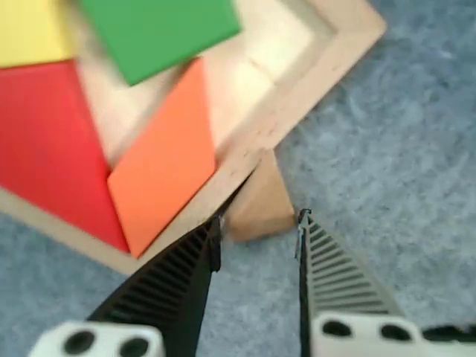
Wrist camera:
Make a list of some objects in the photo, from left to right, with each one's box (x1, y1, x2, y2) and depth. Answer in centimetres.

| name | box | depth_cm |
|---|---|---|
| yellow block | [0, 0, 74, 68] | 8.9 |
| red triangle block | [0, 60, 128, 251] | 10.6 |
| wooden puzzle tray | [0, 0, 385, 274] | 10.0 |
| green block | [81, 0, 240, 85] | 9.0 |
| orange parallelogram block | [108, 59, 216, 257] | 10.9 |

